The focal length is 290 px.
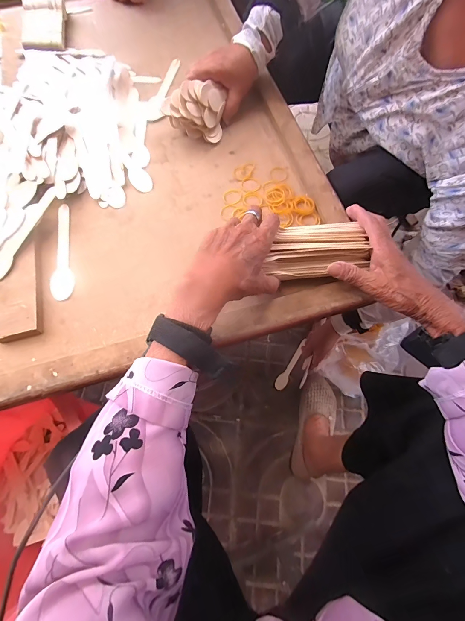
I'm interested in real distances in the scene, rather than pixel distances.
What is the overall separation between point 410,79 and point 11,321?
59.4 centimetres

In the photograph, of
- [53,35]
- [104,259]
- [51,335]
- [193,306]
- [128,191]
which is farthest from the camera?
[53,35]

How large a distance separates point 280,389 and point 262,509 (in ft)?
0.873

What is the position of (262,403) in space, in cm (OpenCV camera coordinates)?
(7.6, 23.5, 73.6)

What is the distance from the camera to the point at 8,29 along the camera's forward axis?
0.576m

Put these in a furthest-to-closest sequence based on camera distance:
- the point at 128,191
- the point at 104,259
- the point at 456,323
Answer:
the point at 128,191 → the point at 104,259 → the point at 456,323

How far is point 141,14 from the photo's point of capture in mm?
616

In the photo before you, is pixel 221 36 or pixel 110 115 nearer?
pixel 110 115

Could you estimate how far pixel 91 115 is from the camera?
0.465m

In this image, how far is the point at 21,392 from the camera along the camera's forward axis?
319mm

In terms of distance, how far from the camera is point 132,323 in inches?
14.29

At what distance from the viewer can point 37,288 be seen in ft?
1.225

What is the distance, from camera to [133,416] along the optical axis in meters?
0.234

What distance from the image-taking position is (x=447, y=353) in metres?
0.287

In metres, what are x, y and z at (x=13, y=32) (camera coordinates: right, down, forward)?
(-0.430, -0.545, 0.572)

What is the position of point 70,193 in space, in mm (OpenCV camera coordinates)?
(-238, -171, 427)

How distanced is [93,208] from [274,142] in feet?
0.993

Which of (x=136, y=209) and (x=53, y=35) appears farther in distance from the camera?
(x=53, y=35)

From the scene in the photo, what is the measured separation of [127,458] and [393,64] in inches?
21.77

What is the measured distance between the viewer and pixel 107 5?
2.028ft

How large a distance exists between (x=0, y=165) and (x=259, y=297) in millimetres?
414

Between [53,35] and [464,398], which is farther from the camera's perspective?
[53,35]

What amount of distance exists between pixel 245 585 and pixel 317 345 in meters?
0.516
